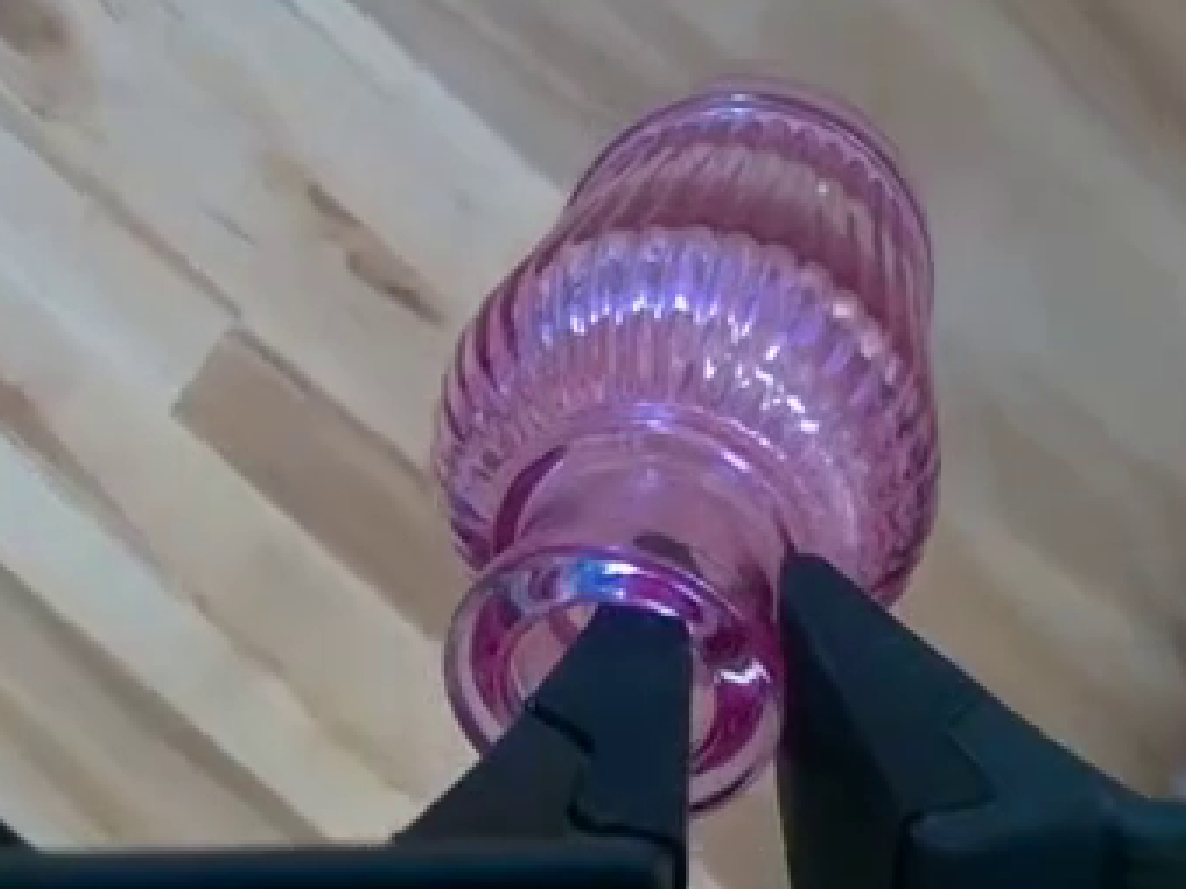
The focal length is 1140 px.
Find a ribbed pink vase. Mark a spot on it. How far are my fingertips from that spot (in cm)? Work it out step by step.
Where the fingertips would meet: at (724, 610), depth ≈ 10.9 cm
Ribbed pink vase: at (687, 386), depth ≈ 12.0 cm
Ahead = object depth − fingertip depth = 12.0 − 10.9 = 1.1 cm
Right of the fingertips ≈ -0.3 cm
Down from the fingertips ≈ -2.2 cm
Distance = √(ahead² + right² + down²) = √(1.1² + (-0.3)² + (-2.2)²) = 2.5 cm
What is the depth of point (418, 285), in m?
0.313
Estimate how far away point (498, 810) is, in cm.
6.2
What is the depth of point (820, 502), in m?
0.119
